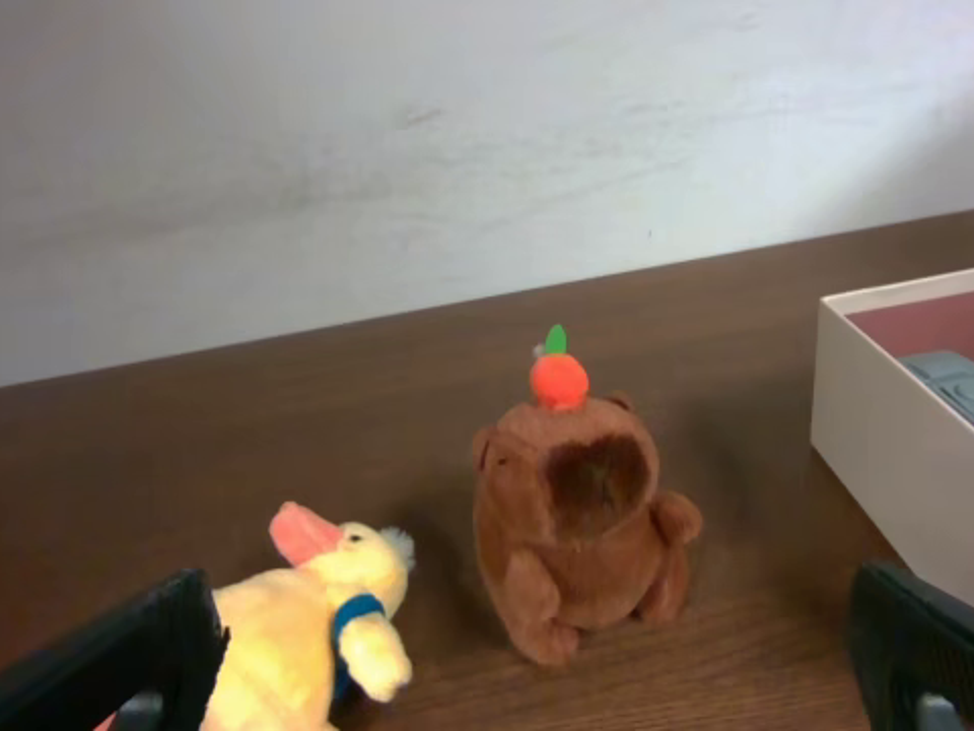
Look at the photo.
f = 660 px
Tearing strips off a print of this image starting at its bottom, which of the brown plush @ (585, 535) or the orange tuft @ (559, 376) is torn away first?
the brown plush
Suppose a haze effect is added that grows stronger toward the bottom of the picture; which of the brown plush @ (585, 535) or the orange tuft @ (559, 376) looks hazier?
the brown plush
